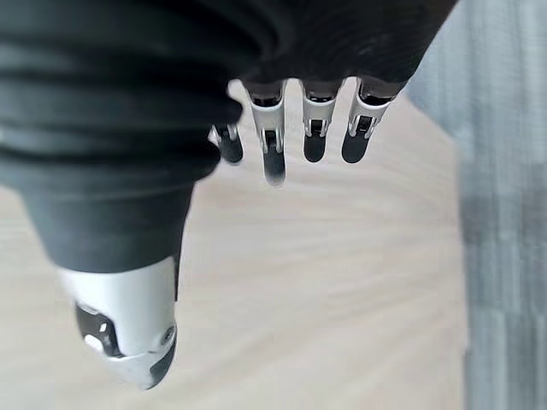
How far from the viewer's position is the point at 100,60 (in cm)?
4.1

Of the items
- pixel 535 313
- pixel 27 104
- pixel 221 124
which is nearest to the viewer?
pixel 27 104

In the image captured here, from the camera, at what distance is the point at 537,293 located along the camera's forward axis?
1.633 ft

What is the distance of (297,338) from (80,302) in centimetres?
31.8

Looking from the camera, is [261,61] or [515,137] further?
[515,137]

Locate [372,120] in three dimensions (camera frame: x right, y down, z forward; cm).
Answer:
(6.1, -5.3, 14.7)

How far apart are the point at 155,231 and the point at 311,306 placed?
0.328 meters

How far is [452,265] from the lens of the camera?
0.572 m

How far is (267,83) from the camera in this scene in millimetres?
86

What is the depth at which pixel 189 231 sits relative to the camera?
0.263 m

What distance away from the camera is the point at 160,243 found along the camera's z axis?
0.064m

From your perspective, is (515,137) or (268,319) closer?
(268,319)

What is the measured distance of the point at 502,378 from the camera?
21.01 inches

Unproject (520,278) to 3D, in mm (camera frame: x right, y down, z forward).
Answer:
(508, 121, 518)

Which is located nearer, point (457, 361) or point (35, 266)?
point (35, 266)

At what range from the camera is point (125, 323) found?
67 mm

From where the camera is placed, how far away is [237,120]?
6.6 cm

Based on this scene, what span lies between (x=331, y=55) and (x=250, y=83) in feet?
0.090

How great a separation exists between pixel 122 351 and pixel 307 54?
9.0 centimetres

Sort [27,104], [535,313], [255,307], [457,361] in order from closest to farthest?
[27,104] < [255,307] < [535,313] < [457,361]

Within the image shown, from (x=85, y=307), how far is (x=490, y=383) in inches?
30.84

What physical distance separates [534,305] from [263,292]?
55.7 cm

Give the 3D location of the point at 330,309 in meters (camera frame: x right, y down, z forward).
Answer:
(0.099, 0.130, 0.377)
